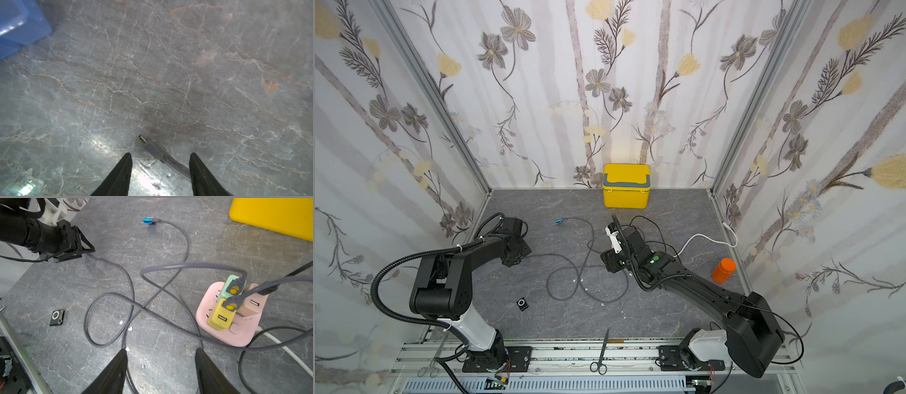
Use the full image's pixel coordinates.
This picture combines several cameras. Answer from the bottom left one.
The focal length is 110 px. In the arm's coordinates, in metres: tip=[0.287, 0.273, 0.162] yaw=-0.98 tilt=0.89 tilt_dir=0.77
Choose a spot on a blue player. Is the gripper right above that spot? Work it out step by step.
Blue player: at (147, 220)
Spot straight below the gripper: (175, 349)
Gap right in the picture: about -0.065 m
Gap up in the picture: about 0.341 m
Picture right, in the arm's axes = (cos(yaw), sin(yaw)) = (cos(-0.98), sin(-0.98)) = (0.557, -0.830)
Picture up, in the arm's axes = (-sin(yaw), cos(yaw)) = (0.830, 0.557)
Move = gap right * picture right + gap up * picture up = -0.065 * (0.557, -0.830) + 0.341 * (0.830, 0.557) = (0.247, 0.244) m
New position = tip + move = (0.287, 0.273) + (0.247, 0.244) = (0.534, 0.517) m
Distance to move = sqrt(0.247^2 + 0.244^2) = 0.347 m
Lined up (within 0.02 m)? 0.347 >= 0.02, so no
